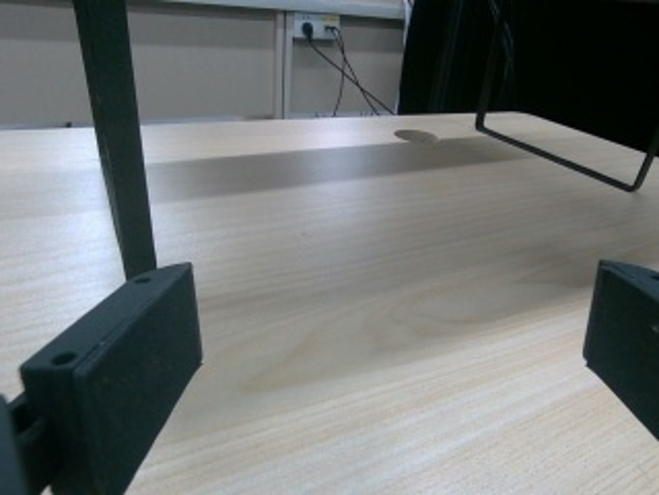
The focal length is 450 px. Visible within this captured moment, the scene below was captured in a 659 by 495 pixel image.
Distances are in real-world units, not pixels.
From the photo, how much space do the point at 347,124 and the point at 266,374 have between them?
0.409m

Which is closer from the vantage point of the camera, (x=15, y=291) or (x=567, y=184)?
(x=15, y=291)

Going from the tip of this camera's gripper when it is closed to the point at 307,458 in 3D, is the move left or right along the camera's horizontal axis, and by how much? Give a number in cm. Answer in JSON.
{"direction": "left", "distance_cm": 2.3}

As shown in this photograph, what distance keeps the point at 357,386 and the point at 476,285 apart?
106 millimetres

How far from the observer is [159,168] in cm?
36.7

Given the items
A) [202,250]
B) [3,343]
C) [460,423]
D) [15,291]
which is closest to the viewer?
[460,423]

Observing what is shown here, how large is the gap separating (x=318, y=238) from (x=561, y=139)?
0.436 m

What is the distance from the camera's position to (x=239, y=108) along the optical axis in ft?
4.636

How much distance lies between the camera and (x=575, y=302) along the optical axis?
236mm

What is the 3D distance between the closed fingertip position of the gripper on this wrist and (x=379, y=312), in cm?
10.9

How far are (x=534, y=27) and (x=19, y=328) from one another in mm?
1273

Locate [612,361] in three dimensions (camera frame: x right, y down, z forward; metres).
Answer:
(0.057, 0.023, 0.086)

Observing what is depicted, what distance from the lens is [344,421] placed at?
160 mm

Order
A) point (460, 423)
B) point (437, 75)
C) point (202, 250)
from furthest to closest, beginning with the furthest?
point (437, 75) > point (202, 250) > point (460, 423)

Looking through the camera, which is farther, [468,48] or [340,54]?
[340,54]

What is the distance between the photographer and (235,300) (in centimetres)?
21.9

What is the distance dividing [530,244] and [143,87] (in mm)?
1265

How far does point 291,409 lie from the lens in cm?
16.4

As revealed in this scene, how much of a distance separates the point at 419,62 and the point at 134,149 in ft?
4.488

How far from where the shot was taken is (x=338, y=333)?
0.202m

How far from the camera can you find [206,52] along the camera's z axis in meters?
1.298

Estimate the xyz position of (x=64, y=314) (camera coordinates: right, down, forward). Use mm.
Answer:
(-116, 29, 203)

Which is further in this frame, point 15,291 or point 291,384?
point 15,291

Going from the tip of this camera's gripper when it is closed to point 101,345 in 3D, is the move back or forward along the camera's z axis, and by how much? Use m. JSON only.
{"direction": "back", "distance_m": 0.045}

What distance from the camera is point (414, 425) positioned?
15.9cm

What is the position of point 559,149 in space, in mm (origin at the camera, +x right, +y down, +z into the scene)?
(274, -117, 516)

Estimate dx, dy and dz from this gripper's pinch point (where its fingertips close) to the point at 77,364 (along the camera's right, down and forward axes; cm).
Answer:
(-5.1, 0.8, -5.0)
